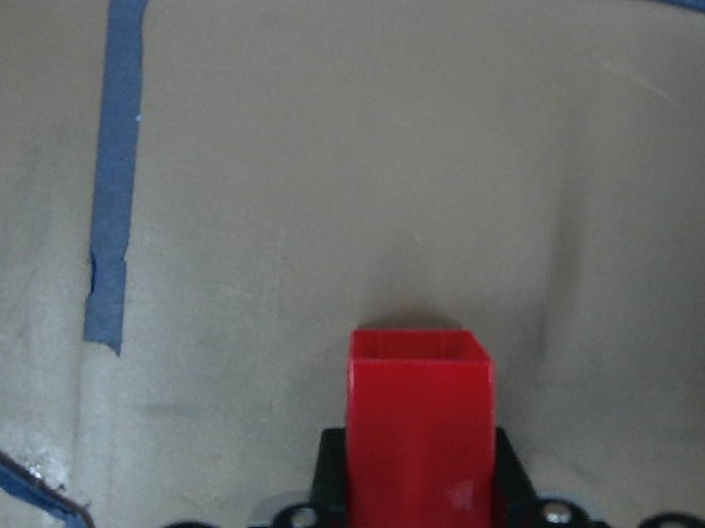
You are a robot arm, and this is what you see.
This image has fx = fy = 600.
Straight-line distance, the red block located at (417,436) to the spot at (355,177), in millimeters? 67mm
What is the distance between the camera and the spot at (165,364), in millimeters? 163mm
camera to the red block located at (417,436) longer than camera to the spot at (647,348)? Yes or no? no
